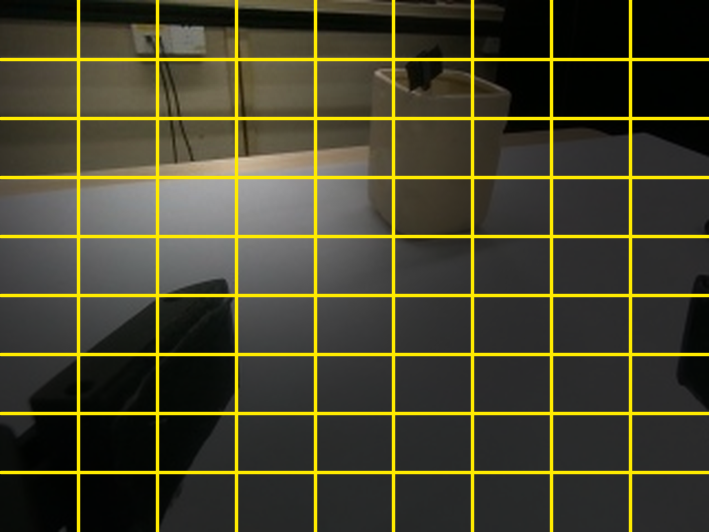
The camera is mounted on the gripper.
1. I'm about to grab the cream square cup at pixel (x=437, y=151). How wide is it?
0.095 meters
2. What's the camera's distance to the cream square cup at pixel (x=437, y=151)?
0.323 meters
